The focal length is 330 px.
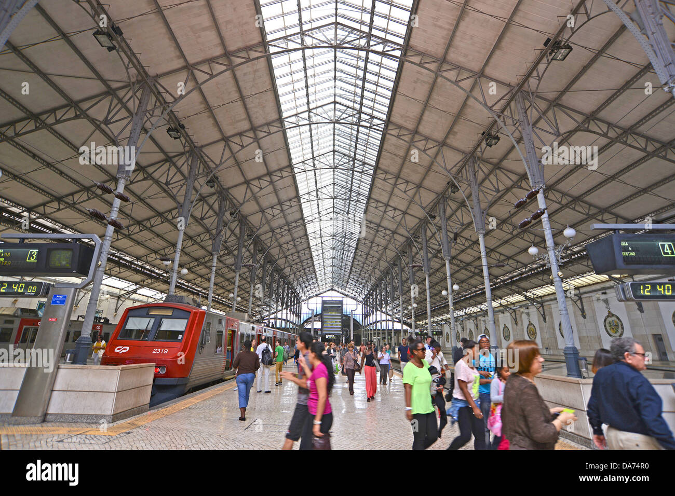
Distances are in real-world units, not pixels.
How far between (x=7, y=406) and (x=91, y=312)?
368cm

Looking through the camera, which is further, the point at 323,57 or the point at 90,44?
the point at 323,57

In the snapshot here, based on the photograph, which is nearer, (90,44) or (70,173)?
(90,44)

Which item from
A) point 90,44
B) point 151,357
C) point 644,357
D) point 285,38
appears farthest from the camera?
point 285,38

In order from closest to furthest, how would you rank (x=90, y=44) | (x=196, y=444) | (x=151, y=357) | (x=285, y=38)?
(x=196, y=444)
(x=151, y=357)
(x=90, y=44)
(x=285, y=38)

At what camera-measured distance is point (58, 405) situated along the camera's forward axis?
6.58 m

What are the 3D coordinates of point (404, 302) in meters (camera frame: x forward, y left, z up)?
(55.09, -11.12, -9.06)

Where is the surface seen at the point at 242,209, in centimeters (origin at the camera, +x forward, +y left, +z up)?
(2672, 764, 310)

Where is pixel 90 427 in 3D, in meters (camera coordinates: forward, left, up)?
(6.22, 4.61, -3.36)

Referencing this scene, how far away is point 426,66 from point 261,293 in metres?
23.0

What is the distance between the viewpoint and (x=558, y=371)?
41.4 ft

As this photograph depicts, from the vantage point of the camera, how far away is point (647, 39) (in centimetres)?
668

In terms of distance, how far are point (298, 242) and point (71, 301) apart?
34611 millimetres

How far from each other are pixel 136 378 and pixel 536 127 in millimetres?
15656

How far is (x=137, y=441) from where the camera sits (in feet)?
17.8

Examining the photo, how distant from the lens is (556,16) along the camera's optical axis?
1080cm

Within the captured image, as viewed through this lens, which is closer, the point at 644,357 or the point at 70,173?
the point at 644,357

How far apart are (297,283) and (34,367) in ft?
181

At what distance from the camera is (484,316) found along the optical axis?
1644 inches

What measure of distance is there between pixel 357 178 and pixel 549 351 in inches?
939

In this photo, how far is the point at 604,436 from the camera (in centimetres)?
305

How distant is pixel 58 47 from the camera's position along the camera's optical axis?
11320mm

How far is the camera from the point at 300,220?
35750 millimetres
